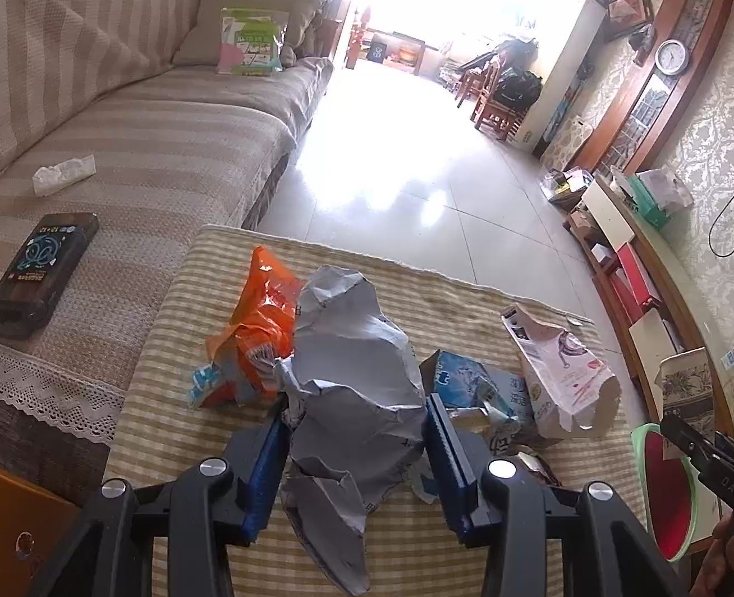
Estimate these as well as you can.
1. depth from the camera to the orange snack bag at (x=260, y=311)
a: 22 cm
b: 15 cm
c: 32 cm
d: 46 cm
a
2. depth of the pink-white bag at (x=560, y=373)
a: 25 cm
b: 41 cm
a
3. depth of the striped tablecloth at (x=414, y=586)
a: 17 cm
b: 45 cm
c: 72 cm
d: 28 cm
a
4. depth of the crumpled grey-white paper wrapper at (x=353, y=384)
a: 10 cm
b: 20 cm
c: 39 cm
a
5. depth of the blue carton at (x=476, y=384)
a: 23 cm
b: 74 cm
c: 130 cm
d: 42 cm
a
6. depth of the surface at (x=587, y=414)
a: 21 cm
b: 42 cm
a
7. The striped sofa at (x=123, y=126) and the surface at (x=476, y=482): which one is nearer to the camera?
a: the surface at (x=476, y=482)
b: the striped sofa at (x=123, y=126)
a
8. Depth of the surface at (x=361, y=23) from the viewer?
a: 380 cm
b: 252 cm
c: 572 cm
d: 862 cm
b
